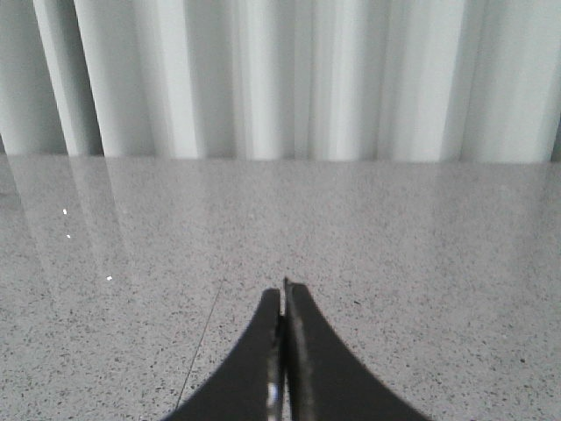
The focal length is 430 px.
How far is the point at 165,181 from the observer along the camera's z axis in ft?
2.060

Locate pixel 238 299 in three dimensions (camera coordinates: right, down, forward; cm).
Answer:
(-3.4, 8.7, 38.1)

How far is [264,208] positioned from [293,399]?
45.6cm

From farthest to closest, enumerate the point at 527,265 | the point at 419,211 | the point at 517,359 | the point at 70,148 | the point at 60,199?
the point at 70,148, the point at 60,199, the point at 419,211, the point at 527,265, the point at 517,359

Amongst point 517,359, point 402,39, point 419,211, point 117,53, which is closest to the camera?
point 517,359

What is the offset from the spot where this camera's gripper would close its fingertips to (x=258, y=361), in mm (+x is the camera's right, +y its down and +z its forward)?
(-6, -3, -39)

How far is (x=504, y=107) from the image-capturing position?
0.654m

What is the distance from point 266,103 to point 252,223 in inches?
9.47

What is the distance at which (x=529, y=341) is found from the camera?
1.082 feet

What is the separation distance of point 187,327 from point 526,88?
58.0 centimetres

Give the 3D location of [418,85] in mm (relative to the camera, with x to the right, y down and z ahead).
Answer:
(211, -172, 649)

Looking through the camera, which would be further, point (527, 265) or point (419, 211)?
point (419, 211)

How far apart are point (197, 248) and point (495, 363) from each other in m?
0.289

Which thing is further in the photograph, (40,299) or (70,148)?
(70,148)

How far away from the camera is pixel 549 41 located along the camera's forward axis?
1.946 feet

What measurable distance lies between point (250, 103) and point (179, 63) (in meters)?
0.122

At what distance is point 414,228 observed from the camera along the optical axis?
19.28 inches

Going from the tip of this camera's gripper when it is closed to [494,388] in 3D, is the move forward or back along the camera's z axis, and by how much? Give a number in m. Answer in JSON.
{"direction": "forward", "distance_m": 0.174}

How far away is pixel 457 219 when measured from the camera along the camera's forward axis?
508 millimetres

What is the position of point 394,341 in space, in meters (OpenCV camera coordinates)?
(0.089, 0.108, 0.331)

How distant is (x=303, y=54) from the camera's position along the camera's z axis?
2.134 feet

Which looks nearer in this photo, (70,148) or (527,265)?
(527,265)

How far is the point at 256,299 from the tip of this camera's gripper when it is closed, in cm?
27.0

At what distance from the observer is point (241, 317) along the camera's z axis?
358 mm

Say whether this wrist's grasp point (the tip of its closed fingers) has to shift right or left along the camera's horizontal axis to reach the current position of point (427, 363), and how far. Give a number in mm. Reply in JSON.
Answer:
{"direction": "right", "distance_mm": 104}

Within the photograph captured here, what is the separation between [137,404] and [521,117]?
63.8cm

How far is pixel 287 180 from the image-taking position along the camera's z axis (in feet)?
2.060
